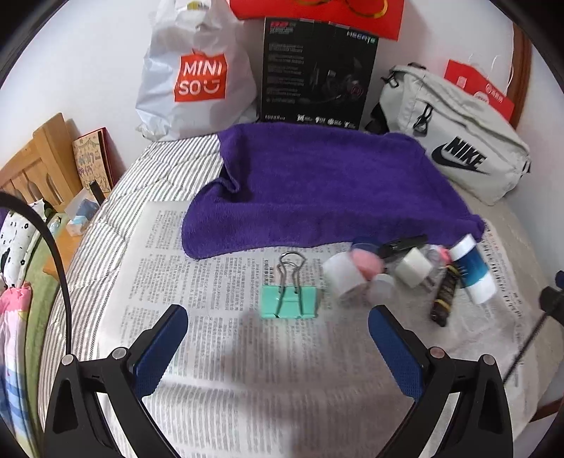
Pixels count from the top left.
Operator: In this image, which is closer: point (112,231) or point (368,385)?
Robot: Point (368,385).
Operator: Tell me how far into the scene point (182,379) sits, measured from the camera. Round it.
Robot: 12 centimeters.
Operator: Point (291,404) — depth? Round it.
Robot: 12 centimeters.
